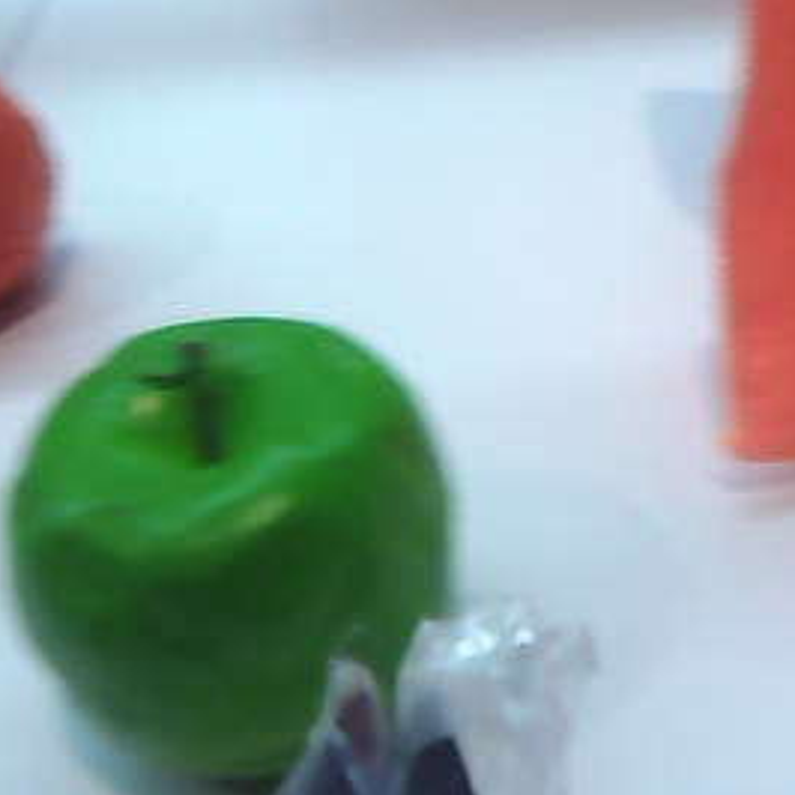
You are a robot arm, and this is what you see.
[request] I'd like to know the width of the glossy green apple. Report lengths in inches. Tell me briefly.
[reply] About 3.0 inches.
